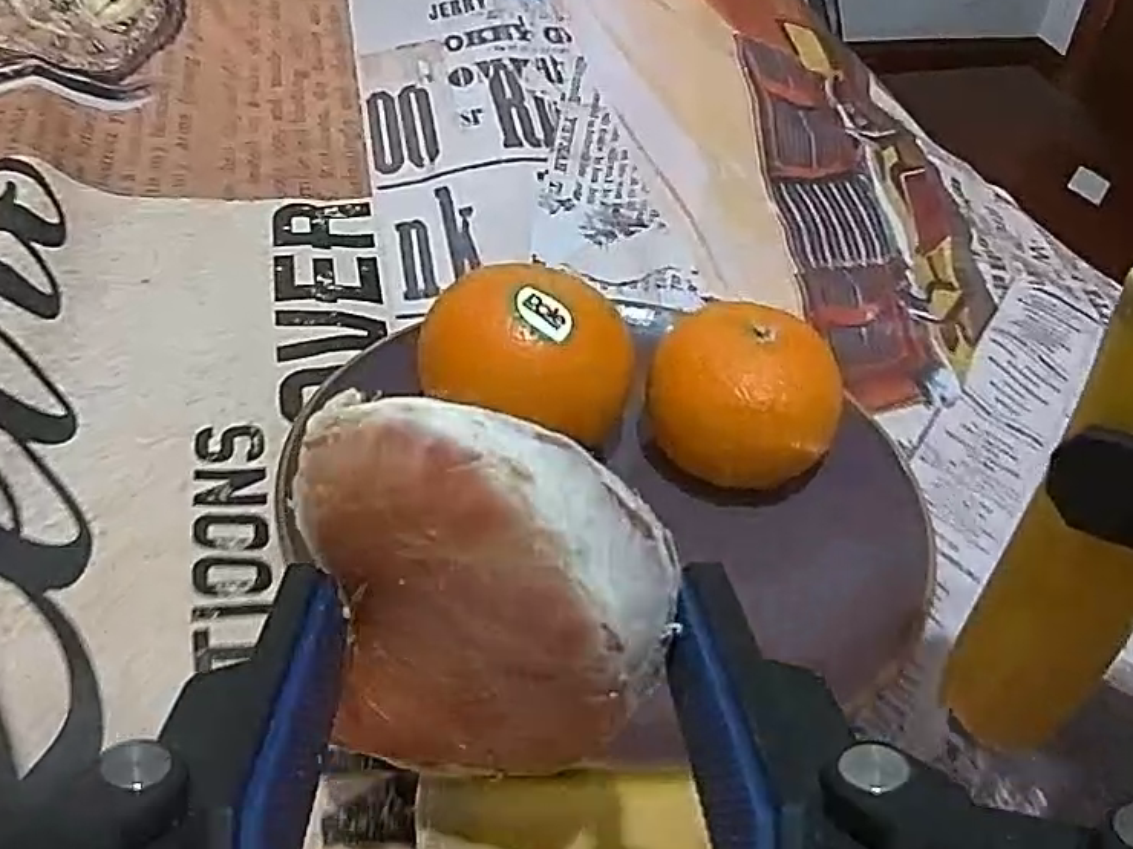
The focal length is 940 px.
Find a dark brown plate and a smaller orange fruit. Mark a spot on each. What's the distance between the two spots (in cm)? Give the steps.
Dark brown plate: pixel (827, 560), depth ≈ 27.0 cm
Smaller orange fruit: pixel (741, 387), depth ≈ 27.7 cm
Gap across the image ≈ 5.9 cm
Depth gap = 27.7 − 27.0 = 0.7 cm
Total distance = √(gap across the image² + depth gap²) = √(5.9² + 0.7²) = 5.9 cm
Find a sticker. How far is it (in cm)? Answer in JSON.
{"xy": [528, 305], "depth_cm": 27.2}
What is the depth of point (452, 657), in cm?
11.0
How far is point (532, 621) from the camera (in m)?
0.106
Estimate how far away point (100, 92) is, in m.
0.399
